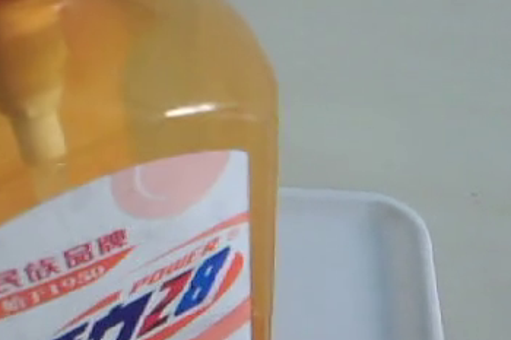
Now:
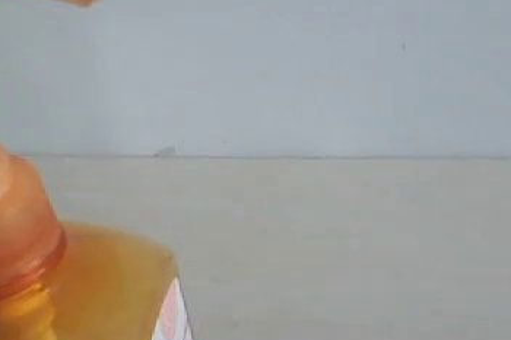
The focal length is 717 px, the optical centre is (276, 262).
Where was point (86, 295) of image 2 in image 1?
[114, 18]
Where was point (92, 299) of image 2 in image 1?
[122, 26]
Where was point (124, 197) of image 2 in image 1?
hidden
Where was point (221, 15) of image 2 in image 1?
out of view
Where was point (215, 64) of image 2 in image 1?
out of view
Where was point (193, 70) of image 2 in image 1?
out of view
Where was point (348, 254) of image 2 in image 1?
[347, 75]
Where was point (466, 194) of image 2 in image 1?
[479, 18]
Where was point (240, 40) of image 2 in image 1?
out of view
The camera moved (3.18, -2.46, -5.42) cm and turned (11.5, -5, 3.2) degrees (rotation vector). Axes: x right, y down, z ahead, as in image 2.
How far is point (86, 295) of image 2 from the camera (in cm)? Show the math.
In image 1: (114, 18)
Lens distortion: small
Without the rotation = (114, 18) rotated by (-11.5, 5, -3.2) degrees = (176, 180)
Parallax in y = 180 - 295 = -115 px
Pixels from centre = 180 - 262 = -82 px
Depth = (focal length × move down - pixels from centre × move ahead) / parallax = (717 × (-2.46) - (-82) × (-5.42)) / (-115) = (-1763.82 - 444.44) / (-115) = -2208.26 / (-115) = 19.2 cm
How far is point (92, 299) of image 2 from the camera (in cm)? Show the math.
In image 1: (122, 26)
Lens distortion: small
Without the rotation = (122, 26) rotated by (-11.5, 5, -3.2) degrees = (183, 186)
Parallax in y = 186 - 299 = -113 px
Pixels from centre = 186 - 262 = -76 px
Depth = (focal length × move down - pixels from centre × move ahead) / parallax = (717 × (-2.46) - (-76) × (-5.42)) / (-113) = (-1763.82 - 411.92) / (-113) = -2175.74 / (-113) = 19.3 cm
